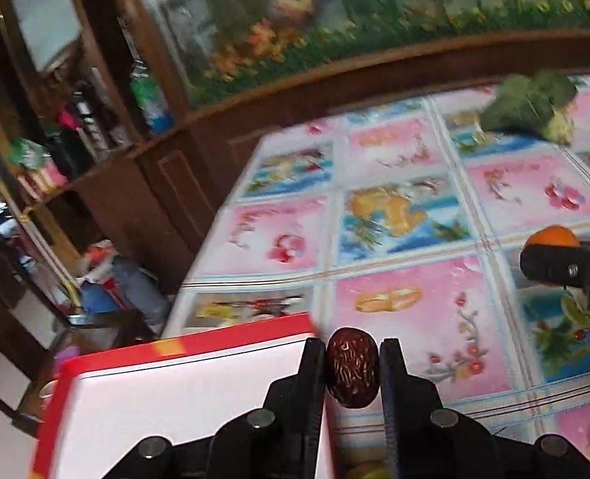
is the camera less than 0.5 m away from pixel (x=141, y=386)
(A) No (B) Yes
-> B
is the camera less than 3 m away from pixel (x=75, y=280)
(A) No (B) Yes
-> B
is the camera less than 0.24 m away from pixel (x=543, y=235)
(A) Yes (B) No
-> A
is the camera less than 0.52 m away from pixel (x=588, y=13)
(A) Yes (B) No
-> B
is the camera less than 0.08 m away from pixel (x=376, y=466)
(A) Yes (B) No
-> B
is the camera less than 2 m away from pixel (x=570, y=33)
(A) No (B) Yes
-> B
